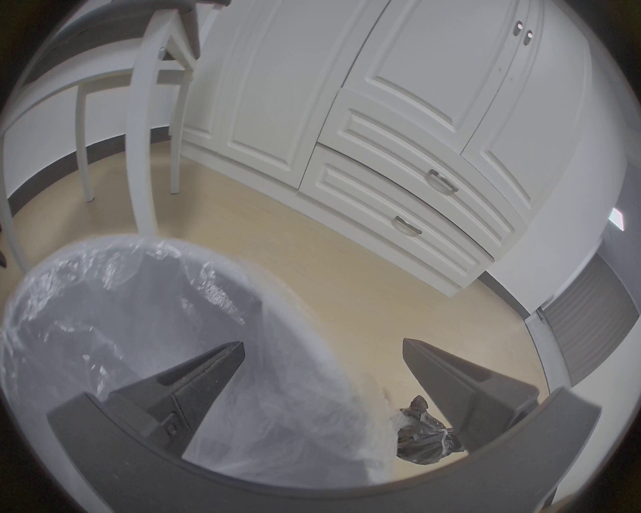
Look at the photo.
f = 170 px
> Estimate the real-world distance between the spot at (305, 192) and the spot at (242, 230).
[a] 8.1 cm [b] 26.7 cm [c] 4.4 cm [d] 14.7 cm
[b]
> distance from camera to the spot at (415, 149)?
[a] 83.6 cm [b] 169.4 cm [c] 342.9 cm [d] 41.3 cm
[d]
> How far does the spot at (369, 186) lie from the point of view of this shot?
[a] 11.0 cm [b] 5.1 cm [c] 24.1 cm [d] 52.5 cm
[d]
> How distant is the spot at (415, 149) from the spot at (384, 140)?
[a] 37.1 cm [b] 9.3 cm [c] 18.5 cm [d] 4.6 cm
[b]
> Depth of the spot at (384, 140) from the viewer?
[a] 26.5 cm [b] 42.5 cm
[b]
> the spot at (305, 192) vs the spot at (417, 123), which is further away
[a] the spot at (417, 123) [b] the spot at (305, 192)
[b]
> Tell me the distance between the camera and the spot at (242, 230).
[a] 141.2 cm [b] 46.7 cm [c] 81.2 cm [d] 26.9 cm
[b]
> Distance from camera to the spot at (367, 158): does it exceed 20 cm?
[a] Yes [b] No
[a]
